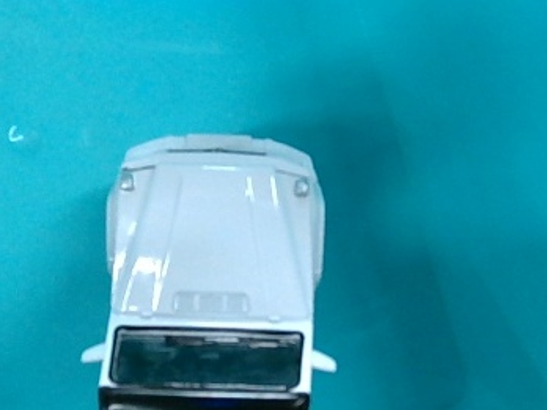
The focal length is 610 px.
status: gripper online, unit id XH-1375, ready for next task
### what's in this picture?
a white toy car seen from above, with its front half in view on a plain teal surface.

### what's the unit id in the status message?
it's XH-1375

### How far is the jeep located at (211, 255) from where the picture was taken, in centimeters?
13.2

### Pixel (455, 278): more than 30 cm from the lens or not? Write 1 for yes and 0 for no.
0

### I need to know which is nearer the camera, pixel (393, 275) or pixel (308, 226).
pixel (308, 226)

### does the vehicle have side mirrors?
yes, there's one sticking out on each side.

